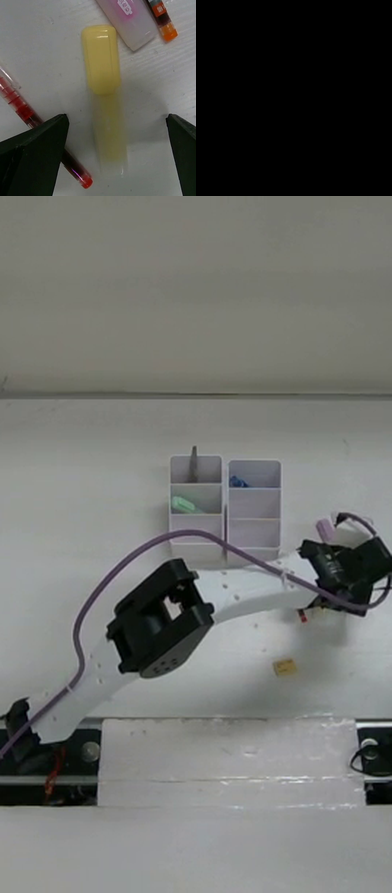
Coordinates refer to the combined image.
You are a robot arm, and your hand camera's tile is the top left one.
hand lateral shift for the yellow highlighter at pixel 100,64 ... left by 0.01 meters
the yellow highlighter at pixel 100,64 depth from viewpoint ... 0.13 meters
